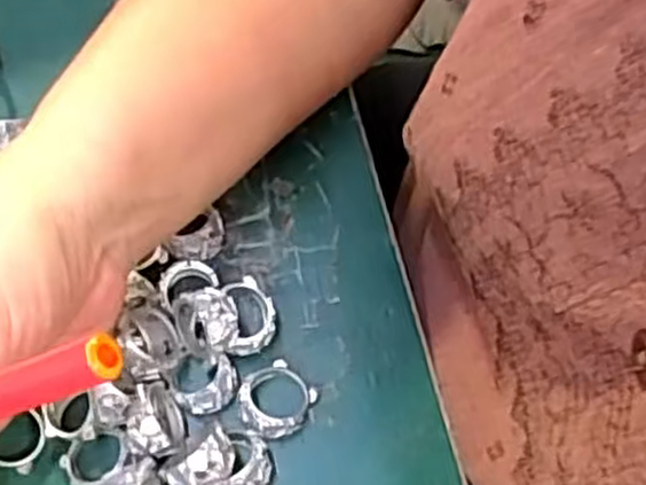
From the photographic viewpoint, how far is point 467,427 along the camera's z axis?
0.29 m

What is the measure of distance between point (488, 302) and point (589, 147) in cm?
7.0

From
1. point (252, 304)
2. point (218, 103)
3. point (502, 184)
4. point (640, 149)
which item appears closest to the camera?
point (640, 149)

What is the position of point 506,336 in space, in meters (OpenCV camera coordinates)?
(0.056, 0.029, 0.268)

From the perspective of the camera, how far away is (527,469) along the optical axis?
0.25m

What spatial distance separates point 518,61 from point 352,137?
0.404 feet

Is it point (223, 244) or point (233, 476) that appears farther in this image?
point (223, 244)

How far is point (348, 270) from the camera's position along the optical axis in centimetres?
32.4

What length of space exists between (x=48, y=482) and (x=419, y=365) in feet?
0.44

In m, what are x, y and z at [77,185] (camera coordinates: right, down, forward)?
(-0.067, -0.015, 0.239)

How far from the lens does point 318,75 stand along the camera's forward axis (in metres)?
0.31

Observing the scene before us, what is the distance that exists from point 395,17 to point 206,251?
0.357 feet

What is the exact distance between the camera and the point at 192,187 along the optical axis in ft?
0.91

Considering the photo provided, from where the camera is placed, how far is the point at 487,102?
236 mm

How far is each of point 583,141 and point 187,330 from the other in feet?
0.50

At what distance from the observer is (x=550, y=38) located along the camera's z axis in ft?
0.72

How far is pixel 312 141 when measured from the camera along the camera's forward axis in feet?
1.12

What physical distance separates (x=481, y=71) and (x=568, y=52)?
0.094 ft

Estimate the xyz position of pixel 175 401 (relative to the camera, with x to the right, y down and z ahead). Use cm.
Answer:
(-5.1, 5.5, 29.9)

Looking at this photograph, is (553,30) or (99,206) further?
(99,206)

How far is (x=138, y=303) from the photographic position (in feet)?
1.00

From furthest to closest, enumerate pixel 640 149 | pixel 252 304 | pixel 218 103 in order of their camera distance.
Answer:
pixel 252 304 → pixel 218 103 → pixel 640 149

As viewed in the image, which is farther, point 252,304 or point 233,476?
point 252,304
